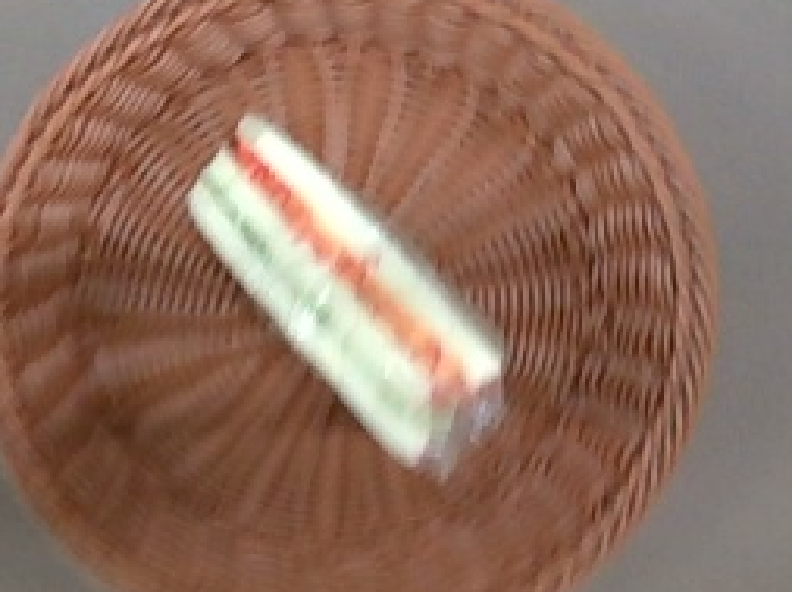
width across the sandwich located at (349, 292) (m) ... 0.053
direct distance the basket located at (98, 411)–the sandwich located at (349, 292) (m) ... 0.144
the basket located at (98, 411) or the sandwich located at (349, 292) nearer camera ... sandwich
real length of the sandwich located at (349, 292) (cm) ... 14.9
